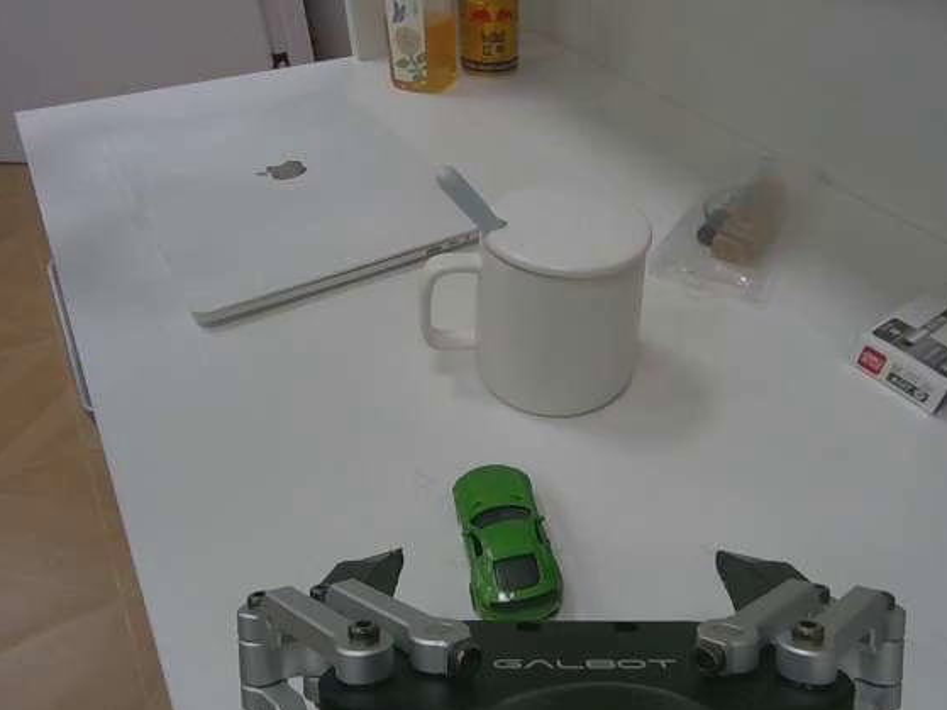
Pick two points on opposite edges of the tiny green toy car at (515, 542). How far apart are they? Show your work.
Actual size ~ 3.7 cm
Edges: (464, 551), (548, 537)
Apparent size = sqrt((548 - 464)**2 + (551 - 537)**2) = 85 px
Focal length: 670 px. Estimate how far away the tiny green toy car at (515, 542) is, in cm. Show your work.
Depth = focal length * actual size / apparent size = 670 * 3.7 / 85 = 29.2 cm
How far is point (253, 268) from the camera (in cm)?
44.0
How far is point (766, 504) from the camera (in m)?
0.330
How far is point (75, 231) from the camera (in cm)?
48.3
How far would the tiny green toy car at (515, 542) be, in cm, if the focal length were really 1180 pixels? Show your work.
Depth = focal length * actual size / apparent size = 1180 * 3.7 / 85 = 51.4 cm
